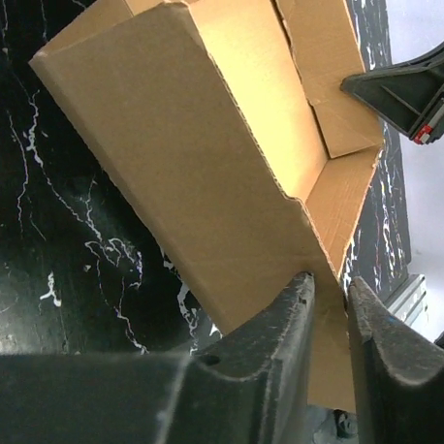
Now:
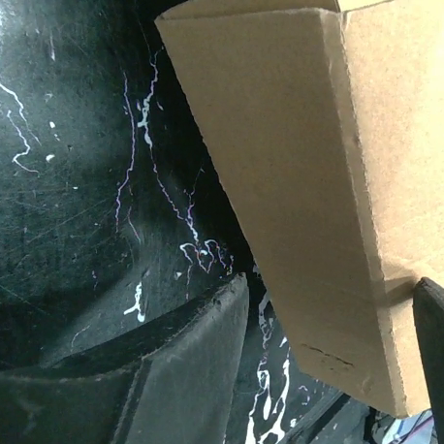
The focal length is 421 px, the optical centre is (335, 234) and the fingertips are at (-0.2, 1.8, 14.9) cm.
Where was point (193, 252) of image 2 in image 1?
[98, 249]
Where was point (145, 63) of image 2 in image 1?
[25, 103]
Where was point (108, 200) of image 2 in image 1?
[9, 206]
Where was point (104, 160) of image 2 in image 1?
[0, 176]
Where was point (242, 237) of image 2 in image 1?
[147, 236]
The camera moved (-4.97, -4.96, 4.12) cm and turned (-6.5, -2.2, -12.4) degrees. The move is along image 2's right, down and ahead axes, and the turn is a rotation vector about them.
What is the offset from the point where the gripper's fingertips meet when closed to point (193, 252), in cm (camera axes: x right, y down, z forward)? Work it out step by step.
Match in image 1: (98, 249)
Lens distortion: small
With the camera's turn undone = (98, 249) rotated by (6.5, 2.2, 12.4) degrees = (124, 153)
Shift in y = 153 - 252 = -99 px
Pixels from centre = 153 - 234 = -81 px
Depth = (focal length * move down - pixels from centre * move ahead) / shift = (421 * (-4.96) - (-81) * 4.12) / (-99) = (-2088.16 - (-333.72)) / (-99) = -1754.44 / (-99) = 17.7 cm
Right of the camera = (x - centre x) * depth / focal length = (193 - 335) * 17.7 / 421 = -6.0 cm
Down from the camera = (y - centre y) * depth / focal length = (252 - 234) * 17.7 / 421 = 0.8 cm
Offset = (right, down, depth) - fingertips = (-6.0, 0.8, 17.7) - (-0.2, 1.8, 14.9) = (-5.8, -1.0, 2.8) cm
Would closing now pinch that exact spot? no
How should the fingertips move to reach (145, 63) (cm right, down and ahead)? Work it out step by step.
Match in image 1: (25, 103)
Lens distortion: small
With the camera's turn undone = (25, 103) rotated by (6.5, 2.2, 12.4) degrees = (75, -12)
Shift in y = -12 - 63 = -75 px
Pixels from centre = -12 - 234 = -246 px
Depth = (focal length * move down - pixels from centre * move ahead) / shift = (421 * (-4.96) - (-246) * 4.12) / (-75) = (-2088.16 - (-1013.52)) / (-75) = -1074.64 / (-75) = 14.3 cm
Right of the camera = (x - centre x) * depth / focal length = (145 - 335) * 14.3 / 421 = -6.5 cm
Down from the camera = (y - centre y) * depth / focal length = (63 - 234) * 14.3 / 421 = -5.8 cm
Offset = (right, down, depth) - fingertips = (-6.5, -5.8, 14.3) - (-0.2, 1.8, 14.9) = (-6.3, -7.6, -0.6) cm
Would closing now pinch that exact spot? no
